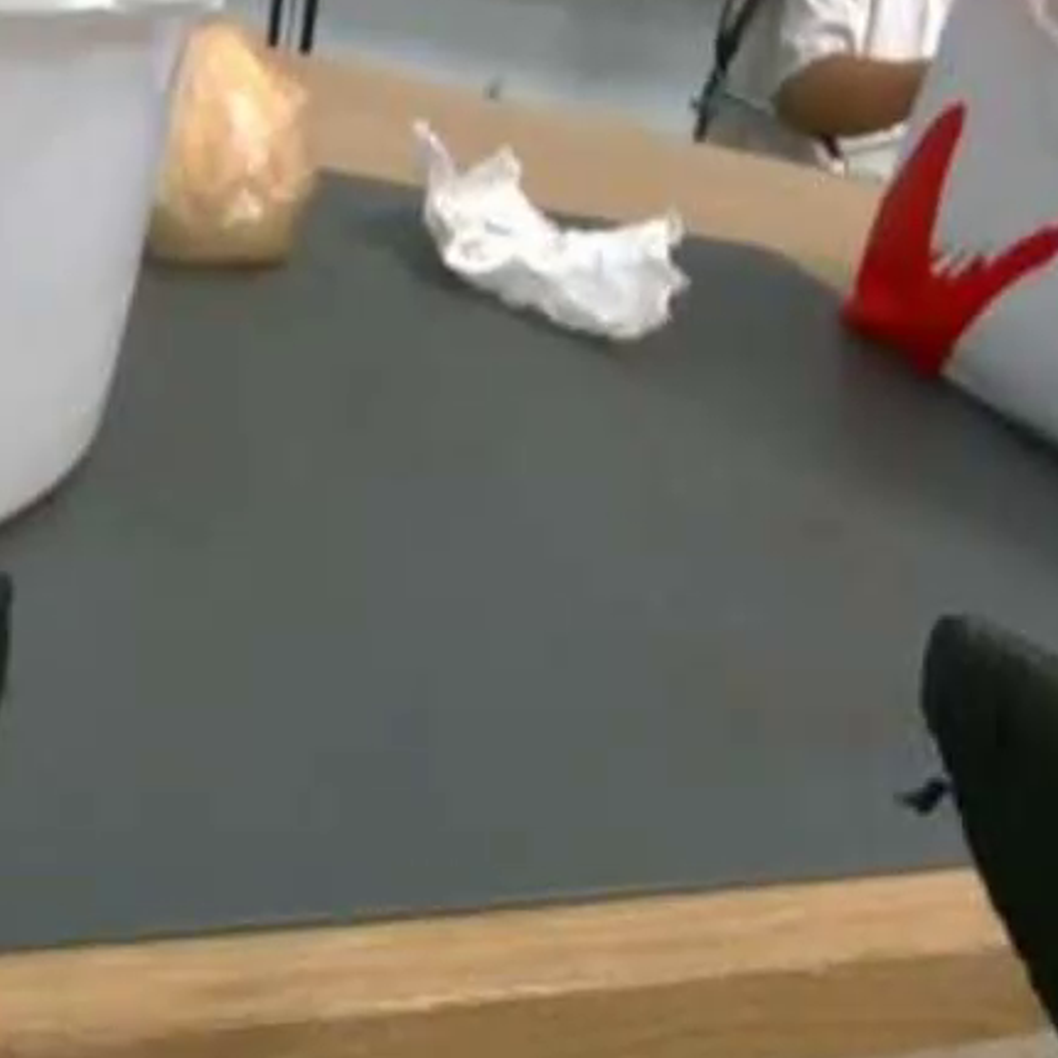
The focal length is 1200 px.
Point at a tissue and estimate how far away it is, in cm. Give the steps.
Location: (606, 284)
Edges: (425, 193), (676, 294)
Span in the image = √((676 − 425)² + (294 − 193)²) = 271 px
Physical span ≈ 10.0 cm
Depth = focal length × physical span / span in the image = 1200 × 10.0 / 271 = 44.3 cm
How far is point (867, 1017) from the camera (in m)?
0.22
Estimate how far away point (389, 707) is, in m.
0.24
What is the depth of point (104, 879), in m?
0.19
